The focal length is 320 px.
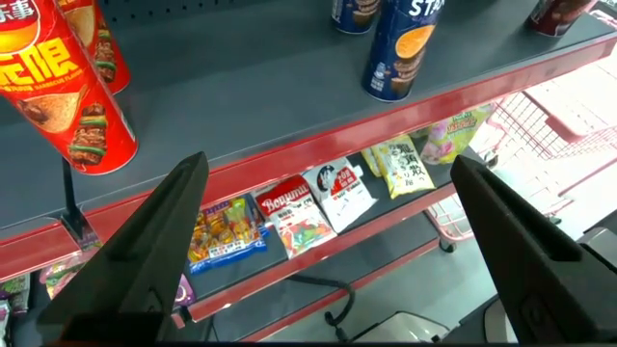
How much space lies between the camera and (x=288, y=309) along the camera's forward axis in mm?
1026

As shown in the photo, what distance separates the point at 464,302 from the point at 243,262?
97.0 cm

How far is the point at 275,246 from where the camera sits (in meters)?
0.71

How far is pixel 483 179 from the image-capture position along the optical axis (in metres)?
0.11

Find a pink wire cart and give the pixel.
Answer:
(549, 106)

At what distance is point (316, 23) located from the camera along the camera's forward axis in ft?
1.63

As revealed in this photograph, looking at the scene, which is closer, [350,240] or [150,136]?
[150,136]

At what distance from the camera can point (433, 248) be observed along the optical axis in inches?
51.66

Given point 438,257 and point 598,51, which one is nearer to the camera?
point 598,51

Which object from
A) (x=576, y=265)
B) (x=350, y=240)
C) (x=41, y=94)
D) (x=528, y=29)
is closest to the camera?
(x=576, y=265)

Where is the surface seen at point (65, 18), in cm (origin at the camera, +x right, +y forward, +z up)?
(-17.5, 22.5, 11.6)

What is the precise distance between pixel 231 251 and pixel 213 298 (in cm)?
10.0

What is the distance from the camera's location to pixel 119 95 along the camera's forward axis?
1.245 ft

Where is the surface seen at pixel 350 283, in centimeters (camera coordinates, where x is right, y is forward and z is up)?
(14.3, 109.6, -36.1)

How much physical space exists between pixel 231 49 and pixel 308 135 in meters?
0.19

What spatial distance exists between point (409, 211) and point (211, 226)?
1.642ft

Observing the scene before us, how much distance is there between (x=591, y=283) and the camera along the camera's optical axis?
0.242ft

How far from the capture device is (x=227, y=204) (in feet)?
2.36
